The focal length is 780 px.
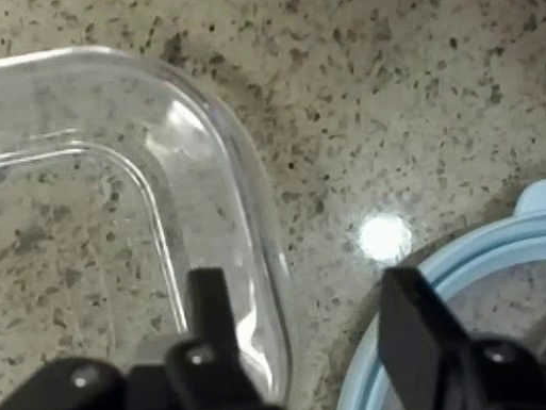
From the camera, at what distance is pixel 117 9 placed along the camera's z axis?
10.73 inches

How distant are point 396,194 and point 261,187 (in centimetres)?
5.2

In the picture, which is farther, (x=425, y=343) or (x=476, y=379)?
(x=425, y=343)

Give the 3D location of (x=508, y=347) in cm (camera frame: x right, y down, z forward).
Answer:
(3.8, 2.4, 13.5)

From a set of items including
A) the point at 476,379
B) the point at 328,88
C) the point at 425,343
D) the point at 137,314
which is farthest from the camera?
the point at 328,88

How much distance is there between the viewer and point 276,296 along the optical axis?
0.277 m

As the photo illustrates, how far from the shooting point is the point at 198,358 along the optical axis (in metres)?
0.124

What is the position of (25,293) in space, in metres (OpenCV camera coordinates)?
(-0.082, 0.029, 0.250)

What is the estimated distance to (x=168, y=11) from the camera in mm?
278

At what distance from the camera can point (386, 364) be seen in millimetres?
175

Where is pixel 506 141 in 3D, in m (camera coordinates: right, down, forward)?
(0.087, -0.024, 0.313)

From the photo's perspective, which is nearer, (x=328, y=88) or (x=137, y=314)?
(x=137, y=314)

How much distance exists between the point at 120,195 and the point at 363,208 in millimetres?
89

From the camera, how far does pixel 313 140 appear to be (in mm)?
289

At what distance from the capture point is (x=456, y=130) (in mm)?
307

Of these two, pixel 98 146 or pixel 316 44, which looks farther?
pixel 316 44

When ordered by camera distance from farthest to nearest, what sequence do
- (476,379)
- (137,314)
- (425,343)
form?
(137,314) > (425,343) > (476,379)

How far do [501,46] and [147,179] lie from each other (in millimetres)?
148

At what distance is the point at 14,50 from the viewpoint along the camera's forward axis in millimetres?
260

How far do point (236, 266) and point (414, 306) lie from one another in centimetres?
12.4

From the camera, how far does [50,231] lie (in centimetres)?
25.6

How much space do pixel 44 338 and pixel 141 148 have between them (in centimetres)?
7.3
